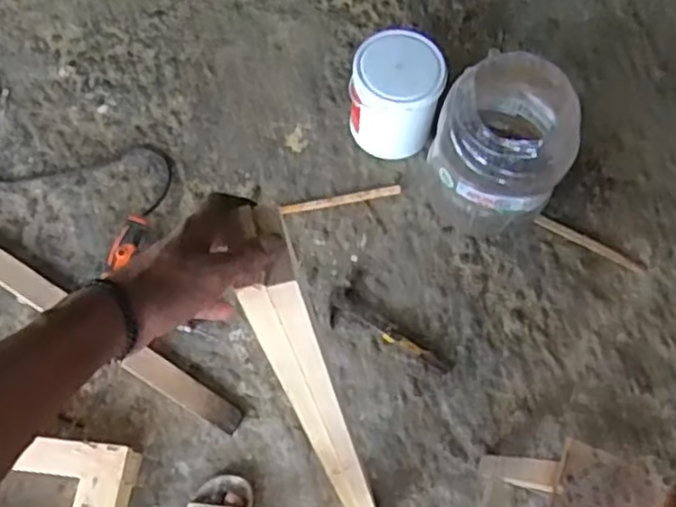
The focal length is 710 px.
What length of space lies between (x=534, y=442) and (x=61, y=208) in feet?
3.348

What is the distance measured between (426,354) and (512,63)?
21.71 inches

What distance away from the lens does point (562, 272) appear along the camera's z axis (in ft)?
4.597

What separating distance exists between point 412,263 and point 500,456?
15.67 inches

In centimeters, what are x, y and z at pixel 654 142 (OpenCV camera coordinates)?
(68.8, -24.0, 151.9)

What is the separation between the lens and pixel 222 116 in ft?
5.030

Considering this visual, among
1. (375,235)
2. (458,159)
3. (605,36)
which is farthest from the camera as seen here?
(605,36)

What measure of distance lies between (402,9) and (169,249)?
1.371 m

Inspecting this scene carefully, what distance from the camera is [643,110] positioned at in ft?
5.051

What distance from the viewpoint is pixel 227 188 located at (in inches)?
57.85

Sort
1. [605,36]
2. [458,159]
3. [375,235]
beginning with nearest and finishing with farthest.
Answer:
[458,159], [375,235], [605,36]

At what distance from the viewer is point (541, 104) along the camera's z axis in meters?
1.321

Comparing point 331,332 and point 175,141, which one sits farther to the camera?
point 175,141

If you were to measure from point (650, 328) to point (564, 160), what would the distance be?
39.1cm

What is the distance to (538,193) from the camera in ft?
4.199

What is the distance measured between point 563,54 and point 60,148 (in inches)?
43.55

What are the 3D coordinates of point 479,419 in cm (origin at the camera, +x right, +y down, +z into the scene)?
(26.2, 30.7, 130.3)

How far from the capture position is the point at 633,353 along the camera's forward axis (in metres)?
1.331

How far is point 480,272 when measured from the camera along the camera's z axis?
4.595ft

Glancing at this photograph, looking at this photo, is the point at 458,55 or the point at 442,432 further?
the point at 458,55

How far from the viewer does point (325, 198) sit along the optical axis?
57.47 inches

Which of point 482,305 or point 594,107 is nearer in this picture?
point 482,305

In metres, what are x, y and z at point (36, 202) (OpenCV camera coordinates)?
(-0.603, -0.102, 1.450)
